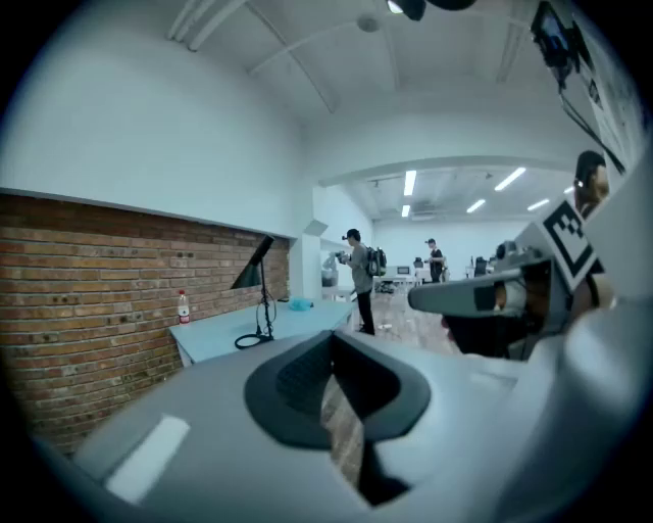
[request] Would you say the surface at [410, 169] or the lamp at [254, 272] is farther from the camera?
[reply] The surface at [410, 169]
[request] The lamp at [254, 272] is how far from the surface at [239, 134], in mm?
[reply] 1211 millimeters
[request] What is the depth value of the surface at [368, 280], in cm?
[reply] 203.4 centimeters
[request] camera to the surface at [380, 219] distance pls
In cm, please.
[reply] 558.9 centimeters
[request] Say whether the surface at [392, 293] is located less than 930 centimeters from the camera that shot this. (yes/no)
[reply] Yes
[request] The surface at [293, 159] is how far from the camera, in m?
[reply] 1.650 meters
